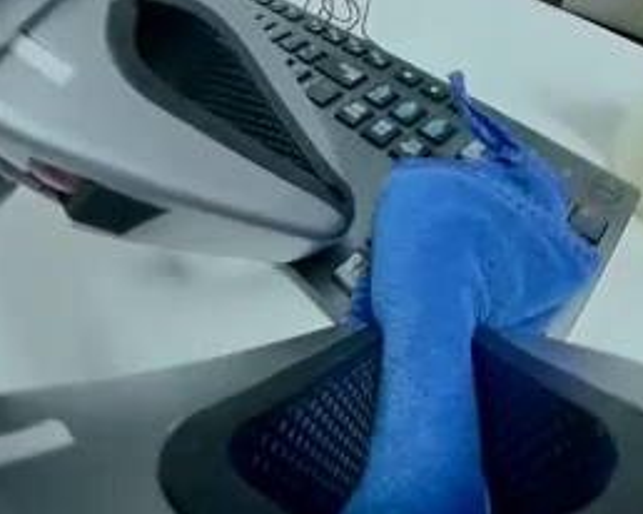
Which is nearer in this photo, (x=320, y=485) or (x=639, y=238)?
(x=320, y=485)

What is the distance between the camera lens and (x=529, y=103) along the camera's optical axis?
205 millimetres

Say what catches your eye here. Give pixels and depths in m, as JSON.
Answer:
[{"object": "keys", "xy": [357, 98], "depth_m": 0.184}, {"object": "cloth", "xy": [444, 265], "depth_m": 0.106}]

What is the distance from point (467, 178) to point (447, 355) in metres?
0.06

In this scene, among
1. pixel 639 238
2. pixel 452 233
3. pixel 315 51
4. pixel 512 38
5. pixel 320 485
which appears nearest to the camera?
pixel 320 485

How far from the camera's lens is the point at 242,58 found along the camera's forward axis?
0.10 metres

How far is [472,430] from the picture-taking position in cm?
9.3

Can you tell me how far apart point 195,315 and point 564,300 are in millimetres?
138

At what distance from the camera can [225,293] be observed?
0.16 meters

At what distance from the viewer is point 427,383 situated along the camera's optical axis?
0.316 ft

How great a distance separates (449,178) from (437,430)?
0.246 feet

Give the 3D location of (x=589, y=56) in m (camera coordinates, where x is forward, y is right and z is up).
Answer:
(0.232, 0.223, 0.163)

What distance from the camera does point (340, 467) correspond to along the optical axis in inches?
3.62

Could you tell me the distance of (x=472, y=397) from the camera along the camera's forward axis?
9.6 centimetres

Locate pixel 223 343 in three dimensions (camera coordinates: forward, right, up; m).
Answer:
(0.152, -0.037, -0.033)

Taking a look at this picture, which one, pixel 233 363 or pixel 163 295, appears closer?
pixel 233 363

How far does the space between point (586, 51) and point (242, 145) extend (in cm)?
31.7

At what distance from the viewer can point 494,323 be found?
11.1cm
